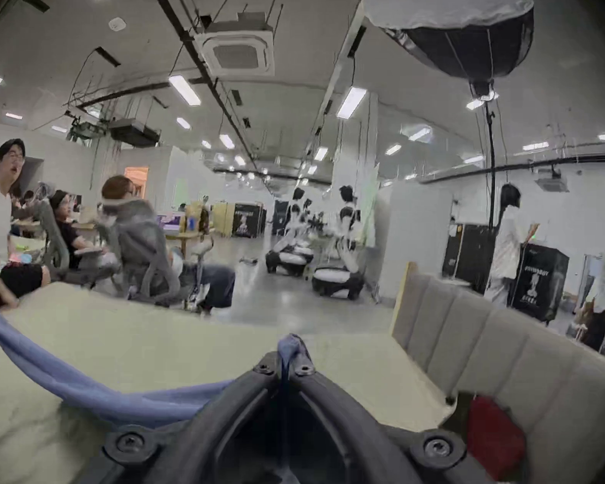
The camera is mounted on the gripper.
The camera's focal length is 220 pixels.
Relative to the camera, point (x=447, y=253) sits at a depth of 3.92 metres.
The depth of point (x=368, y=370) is 0.67 metres.
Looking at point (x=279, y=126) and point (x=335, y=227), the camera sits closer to point (x=335, y=227).
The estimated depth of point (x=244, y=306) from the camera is 2.19 metres.
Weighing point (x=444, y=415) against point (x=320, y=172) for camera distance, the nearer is point (x=444, y=415).
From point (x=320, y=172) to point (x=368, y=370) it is 7.54 metres.
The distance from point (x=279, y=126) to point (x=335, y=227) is 6.15 metres.
